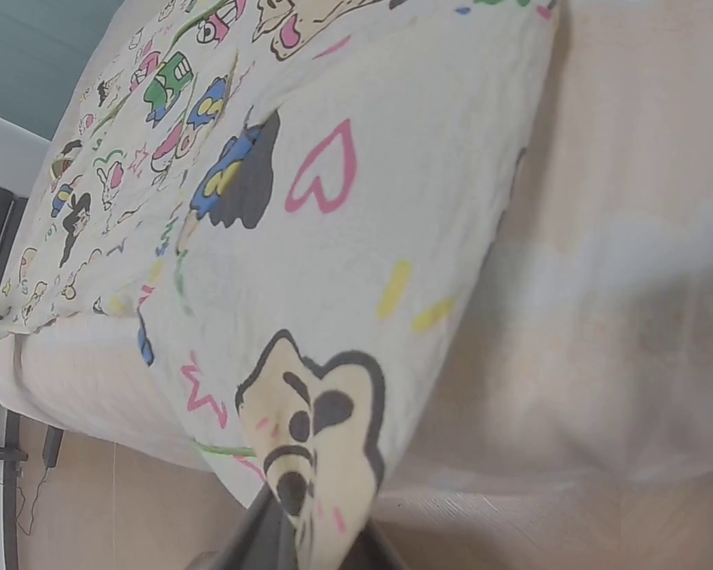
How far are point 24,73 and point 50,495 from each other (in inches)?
88.02

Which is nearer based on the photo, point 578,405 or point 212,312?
point 578,405

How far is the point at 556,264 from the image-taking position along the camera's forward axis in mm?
73

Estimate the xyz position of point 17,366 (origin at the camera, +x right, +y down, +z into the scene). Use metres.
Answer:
(-0.396, 0.099, 0.294)

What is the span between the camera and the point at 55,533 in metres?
0.954

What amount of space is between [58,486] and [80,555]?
0.355 meters

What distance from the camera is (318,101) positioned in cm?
8.0

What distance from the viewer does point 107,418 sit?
188mm

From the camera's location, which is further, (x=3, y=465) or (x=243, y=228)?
(x=3, y=465)

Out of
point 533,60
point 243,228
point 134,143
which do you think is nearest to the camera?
point 533,60

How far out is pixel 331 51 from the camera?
0.287 ft

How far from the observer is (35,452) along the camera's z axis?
1.236 m

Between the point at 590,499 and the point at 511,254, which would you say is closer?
the point at 511,254

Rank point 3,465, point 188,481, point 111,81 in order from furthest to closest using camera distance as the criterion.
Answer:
point 3,465, point 188,481, point 111,81

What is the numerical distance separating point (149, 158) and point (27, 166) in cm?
240.6

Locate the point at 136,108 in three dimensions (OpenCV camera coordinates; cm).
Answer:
(-17.0, -14.3, 22.8)

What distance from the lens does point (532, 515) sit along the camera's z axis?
0.388 meters

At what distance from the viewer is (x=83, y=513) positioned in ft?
2.884

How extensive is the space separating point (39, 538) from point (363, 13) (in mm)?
2172

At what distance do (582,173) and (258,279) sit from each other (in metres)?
0.079

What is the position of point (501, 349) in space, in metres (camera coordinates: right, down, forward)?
(0.033, 0.014, 0.078)

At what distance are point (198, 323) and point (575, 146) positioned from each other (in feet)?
0.354

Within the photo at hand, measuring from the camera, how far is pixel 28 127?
5.068 ft
